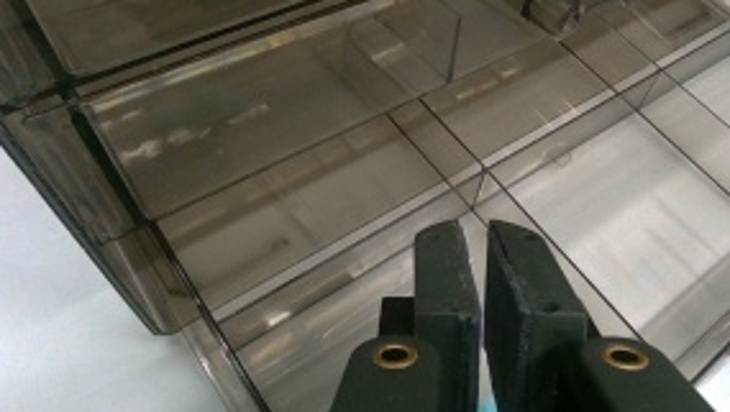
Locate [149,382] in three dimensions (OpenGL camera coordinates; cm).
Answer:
(-4.7, -3.9, -12.6)

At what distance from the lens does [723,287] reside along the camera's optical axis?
0.141m

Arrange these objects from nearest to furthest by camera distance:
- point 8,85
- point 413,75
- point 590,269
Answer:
point 8,85
point 413,75
point 590,269

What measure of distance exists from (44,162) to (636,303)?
133mm

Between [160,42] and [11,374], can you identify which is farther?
[11,374]

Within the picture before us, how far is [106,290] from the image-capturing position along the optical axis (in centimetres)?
13.9

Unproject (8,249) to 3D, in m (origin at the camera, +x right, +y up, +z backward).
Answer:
(-0.087, -0.011, -0.145)

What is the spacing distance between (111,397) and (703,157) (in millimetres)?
178

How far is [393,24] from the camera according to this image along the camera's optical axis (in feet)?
0.345

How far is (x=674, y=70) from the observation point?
190mm

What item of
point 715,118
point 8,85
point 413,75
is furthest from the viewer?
point 715,118

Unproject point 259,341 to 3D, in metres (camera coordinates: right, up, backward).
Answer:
(-0.024, -0.032, -0.132)

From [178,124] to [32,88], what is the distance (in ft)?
0.069

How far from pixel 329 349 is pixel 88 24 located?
0.084 meters

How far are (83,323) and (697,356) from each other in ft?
0.487

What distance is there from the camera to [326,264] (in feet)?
0.472

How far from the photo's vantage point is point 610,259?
14.6 centimetres

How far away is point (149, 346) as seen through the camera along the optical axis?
131 millimetres

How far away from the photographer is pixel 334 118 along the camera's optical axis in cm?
11.6

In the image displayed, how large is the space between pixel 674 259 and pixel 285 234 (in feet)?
0.352

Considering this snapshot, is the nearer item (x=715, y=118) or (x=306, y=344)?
(x=306, y=344)

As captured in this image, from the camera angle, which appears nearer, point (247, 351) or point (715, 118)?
point (247, 351)

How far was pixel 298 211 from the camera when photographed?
0.153 m
